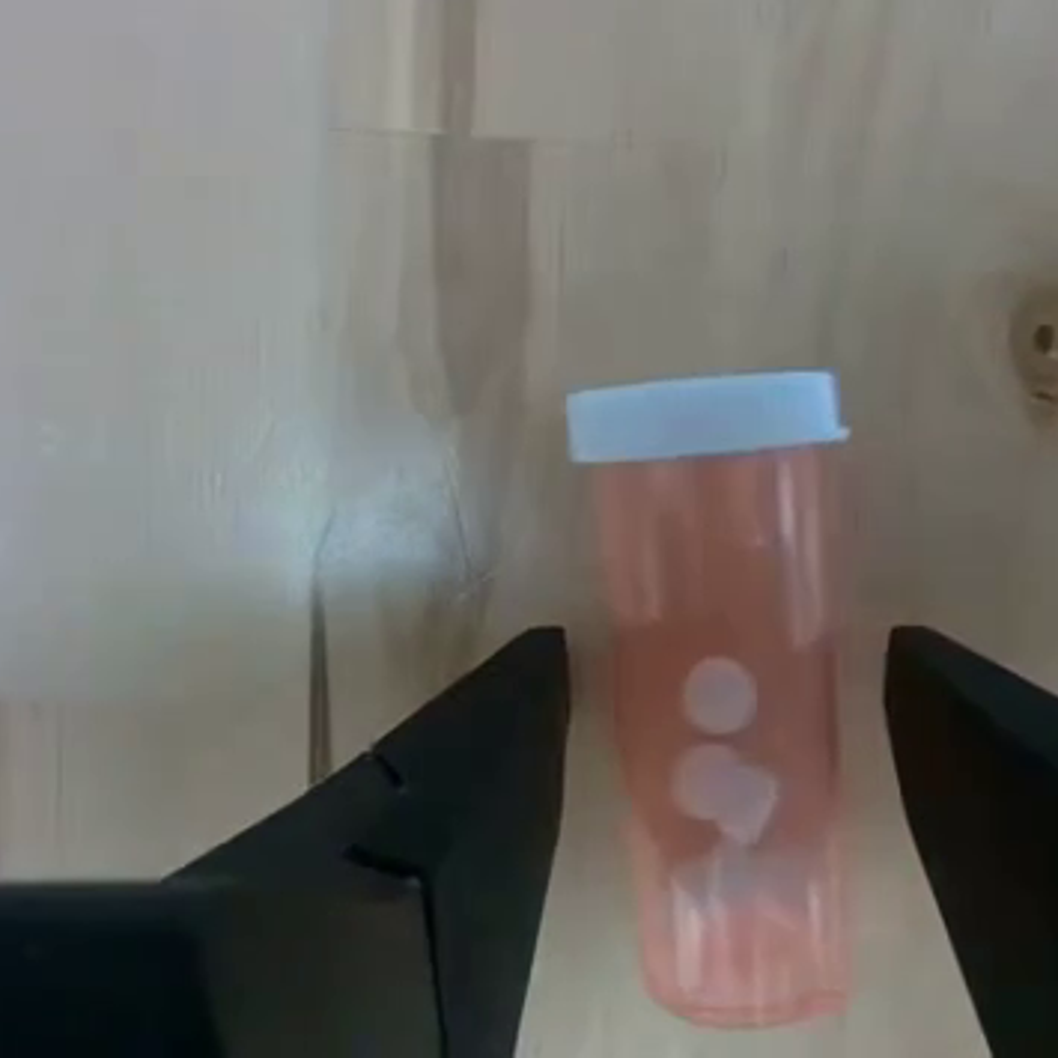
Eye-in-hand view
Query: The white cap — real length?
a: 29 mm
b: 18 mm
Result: a: 29 mm
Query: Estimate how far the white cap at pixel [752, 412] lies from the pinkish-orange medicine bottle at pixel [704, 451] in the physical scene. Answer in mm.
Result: 7 mm.
